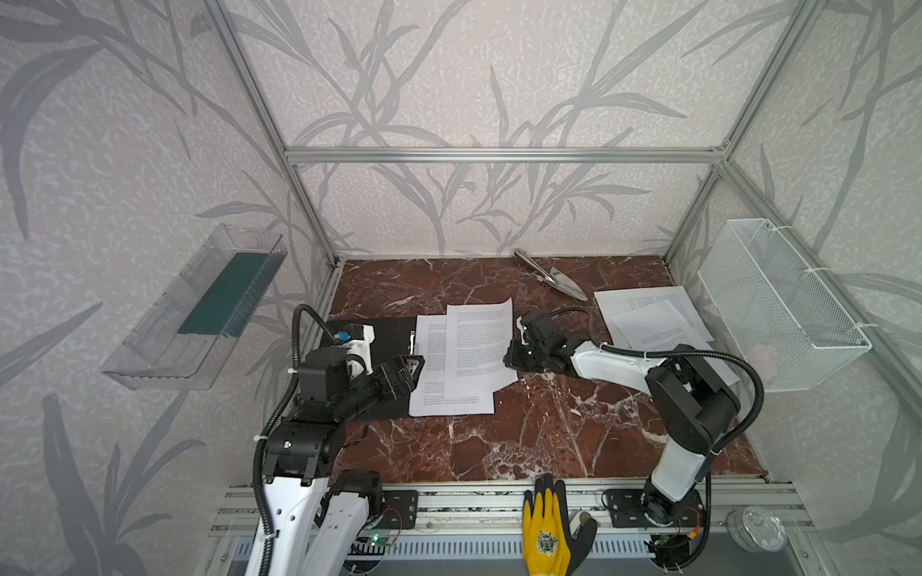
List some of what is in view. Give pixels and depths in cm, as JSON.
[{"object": "silver metal trowel", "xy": [552, 276], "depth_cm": 117.7}, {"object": "yellow black work glove", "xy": [551, 547], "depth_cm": 69.5}, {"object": "aluminium frame post", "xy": [322, 238], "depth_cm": 117.4}]
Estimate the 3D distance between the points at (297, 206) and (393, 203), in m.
0.281
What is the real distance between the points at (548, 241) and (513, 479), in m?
0.757
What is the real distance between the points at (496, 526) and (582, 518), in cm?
17.8
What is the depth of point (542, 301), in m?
1.123
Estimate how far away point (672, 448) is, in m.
0.568
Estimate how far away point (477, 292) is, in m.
1.148
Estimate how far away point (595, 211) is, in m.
1.146
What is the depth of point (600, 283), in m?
1.182
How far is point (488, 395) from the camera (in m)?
0.914
